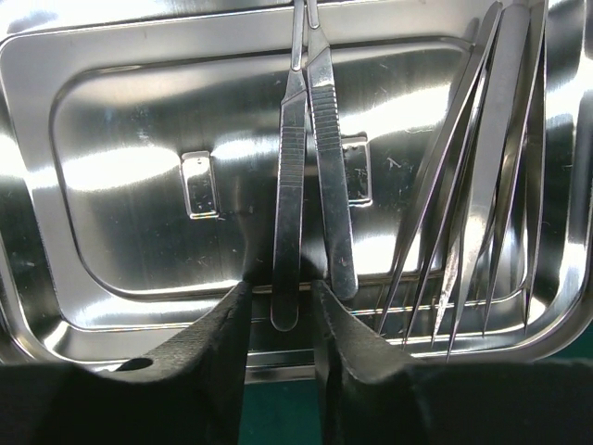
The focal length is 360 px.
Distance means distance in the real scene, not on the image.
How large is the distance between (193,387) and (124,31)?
12.1 centimetres

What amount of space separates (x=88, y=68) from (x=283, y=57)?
0.069m

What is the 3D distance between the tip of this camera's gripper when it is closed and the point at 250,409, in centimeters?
6.3

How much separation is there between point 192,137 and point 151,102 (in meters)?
0.019

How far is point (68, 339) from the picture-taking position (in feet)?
0.483

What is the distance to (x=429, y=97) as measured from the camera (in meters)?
0.124

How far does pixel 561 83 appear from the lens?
0.397ft

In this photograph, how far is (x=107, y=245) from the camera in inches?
5.53

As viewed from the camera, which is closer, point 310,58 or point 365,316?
point 310,58

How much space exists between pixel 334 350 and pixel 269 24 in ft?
0.348

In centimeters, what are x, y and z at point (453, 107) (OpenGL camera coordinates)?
(5.2, 4.1, -12.3)

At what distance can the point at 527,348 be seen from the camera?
14.3 cm

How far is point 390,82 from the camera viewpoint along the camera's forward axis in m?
0.123

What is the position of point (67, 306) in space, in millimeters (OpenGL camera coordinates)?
(-96, -33, -146)

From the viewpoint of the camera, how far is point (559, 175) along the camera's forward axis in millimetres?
127

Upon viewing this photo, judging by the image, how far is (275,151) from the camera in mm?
130

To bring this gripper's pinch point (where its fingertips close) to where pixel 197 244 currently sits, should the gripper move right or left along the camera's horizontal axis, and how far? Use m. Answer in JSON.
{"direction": "left", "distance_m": 0.032}

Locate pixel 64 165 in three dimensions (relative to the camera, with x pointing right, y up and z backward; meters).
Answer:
(-0.088, 0.022, -0.133)

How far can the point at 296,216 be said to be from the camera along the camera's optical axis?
134 millimetres

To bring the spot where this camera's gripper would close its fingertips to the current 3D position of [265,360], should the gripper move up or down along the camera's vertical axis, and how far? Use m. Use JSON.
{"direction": "down", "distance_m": 0.030}

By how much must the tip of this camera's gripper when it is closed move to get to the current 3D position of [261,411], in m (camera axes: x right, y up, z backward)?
(-0.010, -0.060, -0.015)

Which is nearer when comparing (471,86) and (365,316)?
(471,86)

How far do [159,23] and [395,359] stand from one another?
0.418 feet

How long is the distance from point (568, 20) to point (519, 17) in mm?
19
